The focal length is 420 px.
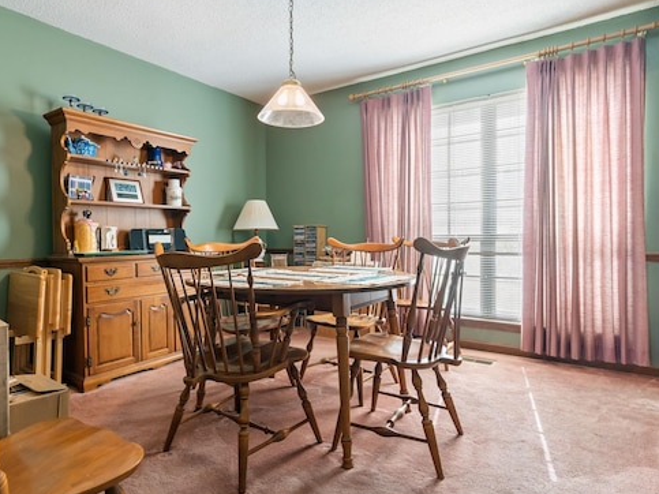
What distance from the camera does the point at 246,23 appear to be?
119 inches

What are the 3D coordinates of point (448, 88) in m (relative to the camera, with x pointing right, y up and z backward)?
(1.07, 1.45, -3.82)

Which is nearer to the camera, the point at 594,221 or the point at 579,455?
the point at 579,455

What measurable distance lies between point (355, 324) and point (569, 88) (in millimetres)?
2392

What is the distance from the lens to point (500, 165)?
362cm

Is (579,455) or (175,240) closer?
(579,455)

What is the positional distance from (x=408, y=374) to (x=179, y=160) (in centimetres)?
273

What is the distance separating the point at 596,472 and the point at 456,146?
2.70m

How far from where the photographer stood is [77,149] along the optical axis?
2.91 metres

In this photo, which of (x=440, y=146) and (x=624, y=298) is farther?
(x=440, y=146)

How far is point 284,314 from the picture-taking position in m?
1.85

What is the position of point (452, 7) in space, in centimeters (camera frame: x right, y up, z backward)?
(85, 167, -291)

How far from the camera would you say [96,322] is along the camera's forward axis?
2.79m

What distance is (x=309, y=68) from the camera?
12.9ft

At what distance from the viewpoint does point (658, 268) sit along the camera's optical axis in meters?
3.07

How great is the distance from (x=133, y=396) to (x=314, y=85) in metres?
3.41

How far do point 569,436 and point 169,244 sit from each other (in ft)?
9.96

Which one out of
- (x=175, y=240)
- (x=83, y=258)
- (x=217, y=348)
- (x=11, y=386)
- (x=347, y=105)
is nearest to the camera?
(x=11, y=386)

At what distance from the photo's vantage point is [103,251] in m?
2.97

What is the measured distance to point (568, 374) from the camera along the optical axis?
310 centimetres

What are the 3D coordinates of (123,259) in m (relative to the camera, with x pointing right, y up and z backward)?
(-1.51, -0.09, -2.97)

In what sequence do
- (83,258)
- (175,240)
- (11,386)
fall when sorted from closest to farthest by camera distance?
1. (11,386)
2. (83,258)
3. (175,240)

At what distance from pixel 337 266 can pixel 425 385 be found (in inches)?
38.2
